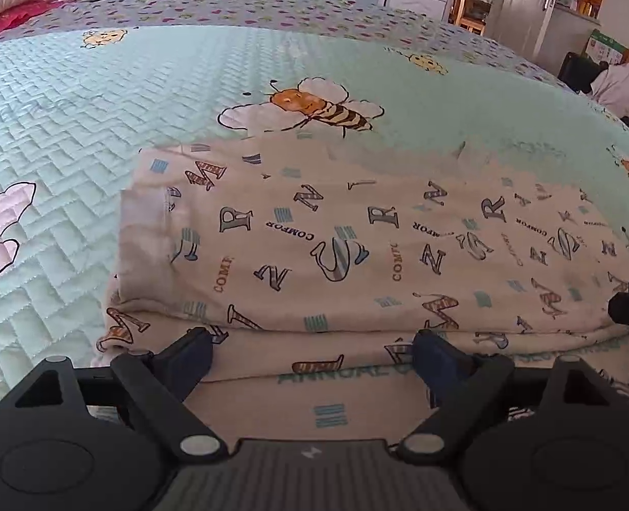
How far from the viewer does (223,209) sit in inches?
8.21

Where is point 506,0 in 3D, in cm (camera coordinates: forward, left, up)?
(229.8, -158.0, 206.8)

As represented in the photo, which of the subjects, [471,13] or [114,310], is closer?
[114,310]

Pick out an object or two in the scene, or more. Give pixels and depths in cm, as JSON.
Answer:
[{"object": "pale green quilt", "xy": [62, 125], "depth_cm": 27.5}, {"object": "cream T-shirt", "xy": [343, 253], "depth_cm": 20.1}]

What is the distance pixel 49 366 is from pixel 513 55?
1389 millimetres

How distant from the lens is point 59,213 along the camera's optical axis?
19.8 cm

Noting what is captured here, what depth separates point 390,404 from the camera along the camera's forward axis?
0.475ft

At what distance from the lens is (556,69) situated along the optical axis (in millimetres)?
1911

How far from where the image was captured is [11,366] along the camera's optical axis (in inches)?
4.89

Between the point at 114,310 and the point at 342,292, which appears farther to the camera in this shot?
the point at 342,292

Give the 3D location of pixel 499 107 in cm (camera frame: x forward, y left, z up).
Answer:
(50.6, -28.8, 22.7)

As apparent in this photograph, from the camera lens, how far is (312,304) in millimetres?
171

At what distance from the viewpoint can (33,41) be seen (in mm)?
494

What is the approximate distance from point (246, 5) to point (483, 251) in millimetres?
979

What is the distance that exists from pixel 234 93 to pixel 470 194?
0.251 meters

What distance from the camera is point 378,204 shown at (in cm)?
24.0

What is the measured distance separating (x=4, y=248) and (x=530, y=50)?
286.8 centimetres

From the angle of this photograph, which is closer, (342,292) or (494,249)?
(342,292)
